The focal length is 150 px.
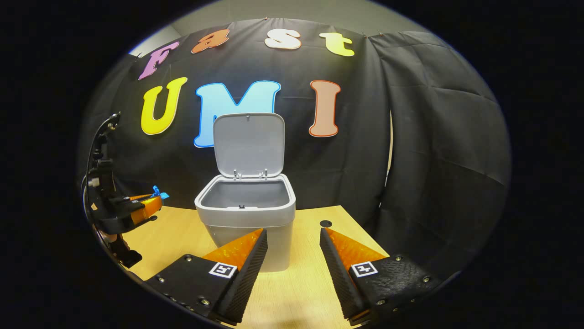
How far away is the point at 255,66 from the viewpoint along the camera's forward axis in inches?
17.26

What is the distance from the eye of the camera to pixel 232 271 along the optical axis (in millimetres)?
59

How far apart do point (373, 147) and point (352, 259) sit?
2.183ft

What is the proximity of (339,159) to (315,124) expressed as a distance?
8.60 inches

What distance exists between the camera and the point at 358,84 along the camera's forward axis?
543mm

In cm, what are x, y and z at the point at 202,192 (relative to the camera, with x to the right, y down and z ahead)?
(-19.6, 5.5, 26.7)

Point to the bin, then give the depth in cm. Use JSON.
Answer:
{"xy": [246, 214], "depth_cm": 22.8}

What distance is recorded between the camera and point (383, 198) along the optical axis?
652 millimetres

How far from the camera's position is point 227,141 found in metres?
0.337

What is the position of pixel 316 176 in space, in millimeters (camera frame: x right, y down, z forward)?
(104, 37, 659)

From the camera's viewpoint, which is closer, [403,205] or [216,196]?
[216,196]

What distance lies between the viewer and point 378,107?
0.559 meters

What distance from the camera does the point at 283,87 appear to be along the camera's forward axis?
49.0 cm

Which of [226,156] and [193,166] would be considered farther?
[193,166]

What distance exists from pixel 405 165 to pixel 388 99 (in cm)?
36.6

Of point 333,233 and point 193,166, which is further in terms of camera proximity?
point 193,166

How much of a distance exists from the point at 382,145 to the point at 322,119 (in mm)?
327

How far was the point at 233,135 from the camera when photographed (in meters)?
0.333

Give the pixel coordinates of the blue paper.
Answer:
(157, 192)
